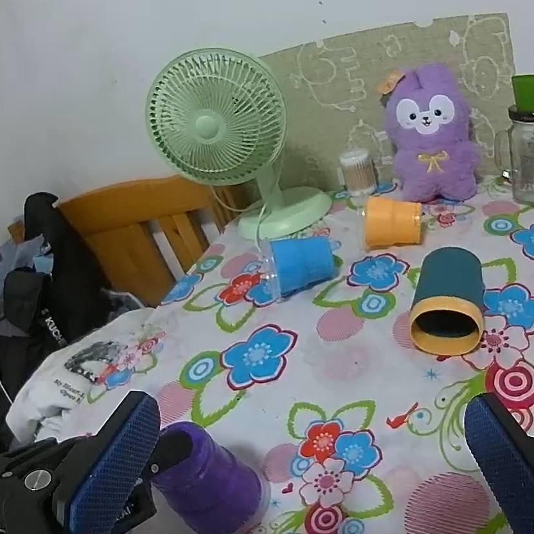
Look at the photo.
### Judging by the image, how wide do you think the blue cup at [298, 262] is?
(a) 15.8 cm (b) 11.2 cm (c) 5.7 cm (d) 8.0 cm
d

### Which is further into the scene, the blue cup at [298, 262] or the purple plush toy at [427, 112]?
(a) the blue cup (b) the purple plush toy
b

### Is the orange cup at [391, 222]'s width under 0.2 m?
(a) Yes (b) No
a

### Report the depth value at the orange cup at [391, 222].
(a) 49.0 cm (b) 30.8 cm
a

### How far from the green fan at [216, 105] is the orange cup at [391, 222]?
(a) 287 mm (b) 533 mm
a

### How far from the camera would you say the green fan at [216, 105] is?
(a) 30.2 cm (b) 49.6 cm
b

